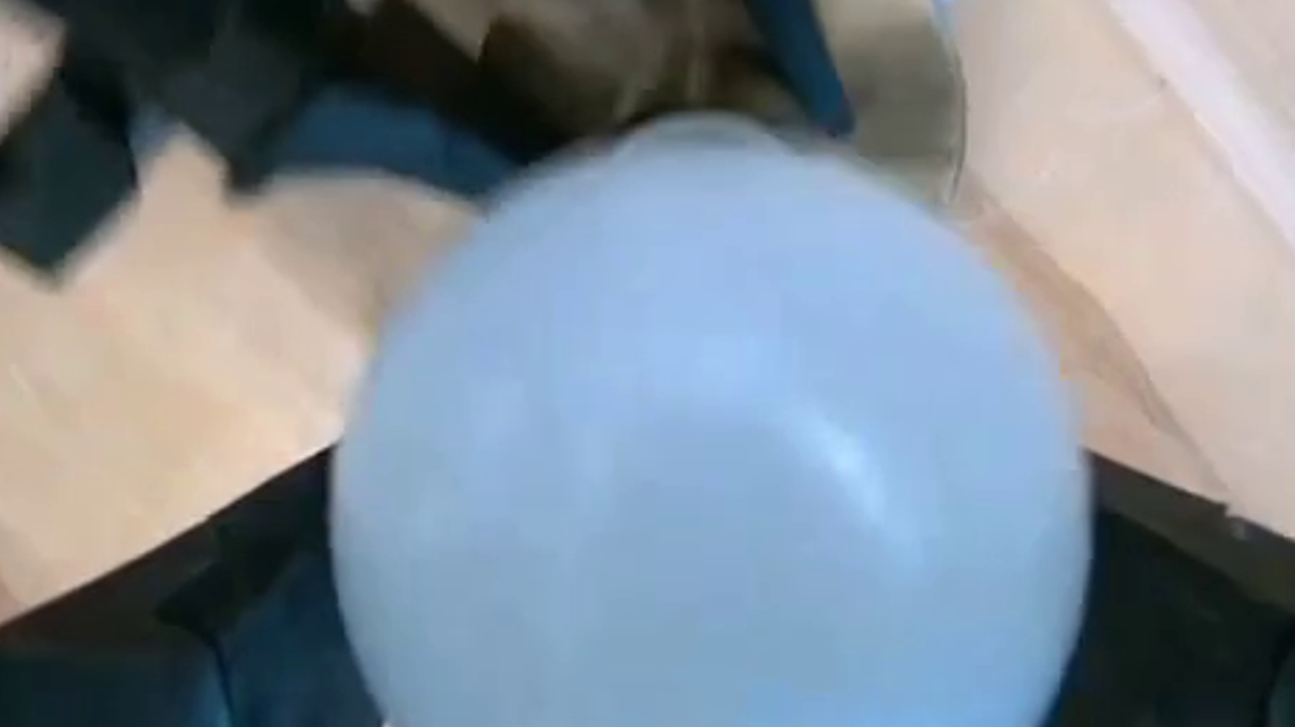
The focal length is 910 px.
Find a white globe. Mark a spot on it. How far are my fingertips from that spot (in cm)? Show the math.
Where the fingertips would meet: at (697, 458), depth ~ 10.9 cm
White globe: at (714, 485), depth ~ 6.3 cm
Forward = object depth - fingertip depth = 6.3 - 10.9 = -4.6 cm
Right of the fingertips ~ -0.3 cm
Down from the fingertips ~ -0.6 cm
Straight-line distance = sqrt(forward**2 + right**2 + down**2) = sqrt((-4.6)**2 + (-0.3)**2 + (-0.6)**2) = 4.6 cm
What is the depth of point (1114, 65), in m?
0.18
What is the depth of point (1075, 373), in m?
0.21
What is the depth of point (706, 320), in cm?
6.3
